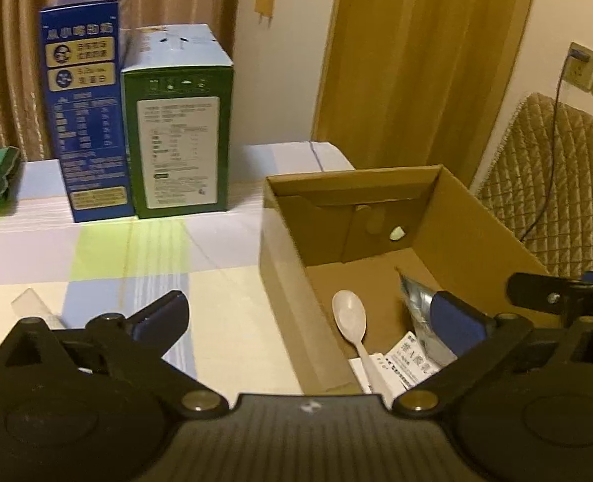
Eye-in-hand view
Does this frame include the desk?
=> yes
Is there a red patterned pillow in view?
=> no
